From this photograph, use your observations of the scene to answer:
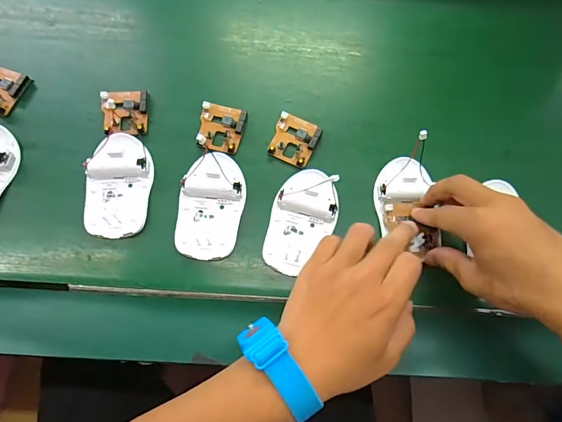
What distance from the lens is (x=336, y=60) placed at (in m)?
0.42

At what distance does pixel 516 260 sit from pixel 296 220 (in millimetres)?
176

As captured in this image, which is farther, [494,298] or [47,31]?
[47,31]

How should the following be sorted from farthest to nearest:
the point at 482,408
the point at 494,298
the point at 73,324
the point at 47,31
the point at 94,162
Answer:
the point at 482,408 → the point at 47,31 → the point at 94,162 → the point at 73,324 → the point at 494,298

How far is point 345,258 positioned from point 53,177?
276mm

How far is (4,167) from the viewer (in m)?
0.36

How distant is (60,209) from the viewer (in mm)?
348

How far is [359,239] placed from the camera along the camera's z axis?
11.30 inches

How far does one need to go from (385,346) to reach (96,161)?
0.29 m

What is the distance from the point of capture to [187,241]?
0.34m

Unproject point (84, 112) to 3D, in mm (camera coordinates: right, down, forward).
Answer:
(-198, -99, 391)

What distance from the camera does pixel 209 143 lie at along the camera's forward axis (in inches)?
14.77

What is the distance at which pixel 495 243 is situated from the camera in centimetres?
25.6

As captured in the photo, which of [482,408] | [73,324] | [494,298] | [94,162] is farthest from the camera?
[482,408]

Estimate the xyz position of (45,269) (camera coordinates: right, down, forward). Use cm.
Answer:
(-20.3, 5.0, 33.6)

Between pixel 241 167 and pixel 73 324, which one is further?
pixel 241 167

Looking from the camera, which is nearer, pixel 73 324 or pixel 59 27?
pixel 73 324

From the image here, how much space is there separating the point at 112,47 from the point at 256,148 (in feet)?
0.65

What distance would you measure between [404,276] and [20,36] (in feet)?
1.51

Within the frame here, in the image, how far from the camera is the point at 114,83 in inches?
15.90

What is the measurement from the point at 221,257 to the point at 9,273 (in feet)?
0.59

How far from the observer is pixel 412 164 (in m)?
0.35

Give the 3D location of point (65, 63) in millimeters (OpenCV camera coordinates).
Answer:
(-228, -156, 409)
